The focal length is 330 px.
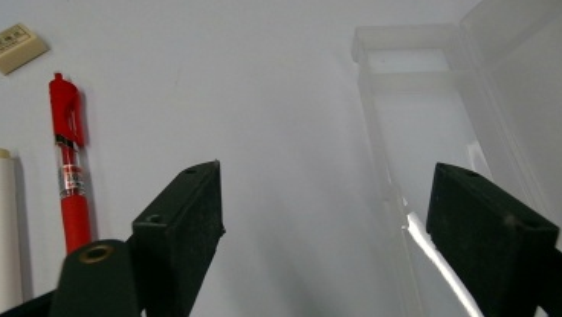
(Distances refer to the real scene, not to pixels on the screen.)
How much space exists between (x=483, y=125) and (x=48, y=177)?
0.862ft

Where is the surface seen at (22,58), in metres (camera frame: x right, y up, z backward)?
(-0.174, 0.067, -0.228)

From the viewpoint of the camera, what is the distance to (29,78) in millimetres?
226

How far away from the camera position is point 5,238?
0.165 metres

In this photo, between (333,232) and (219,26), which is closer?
(333,232)

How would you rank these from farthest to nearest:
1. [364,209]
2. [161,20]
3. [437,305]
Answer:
[161,20], [364,209], [437,305]

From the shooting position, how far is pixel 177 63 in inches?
9.12

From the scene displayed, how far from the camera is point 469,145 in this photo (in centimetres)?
19.8

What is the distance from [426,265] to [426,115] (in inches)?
3.76

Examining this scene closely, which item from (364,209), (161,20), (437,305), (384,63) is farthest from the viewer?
(161,20)

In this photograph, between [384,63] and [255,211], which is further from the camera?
[384,63]

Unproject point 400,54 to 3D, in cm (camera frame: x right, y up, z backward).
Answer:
(8.6, 7.5, -23.4)

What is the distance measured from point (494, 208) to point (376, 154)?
0.403 feet

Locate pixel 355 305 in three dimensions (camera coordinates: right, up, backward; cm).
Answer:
(3.6, -7.1, -15.7)

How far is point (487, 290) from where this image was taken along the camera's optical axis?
74 millimetres

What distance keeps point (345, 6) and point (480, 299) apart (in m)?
0.238

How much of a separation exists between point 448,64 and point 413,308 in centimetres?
16.6

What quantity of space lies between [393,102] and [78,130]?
19.5 centimetres

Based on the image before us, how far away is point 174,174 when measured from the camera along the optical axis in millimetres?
191

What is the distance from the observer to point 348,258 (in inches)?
6.59

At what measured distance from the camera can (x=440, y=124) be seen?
0.674 feet

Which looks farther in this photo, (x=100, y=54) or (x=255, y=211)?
(x=100, y=54)

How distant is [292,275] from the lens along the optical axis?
164mm
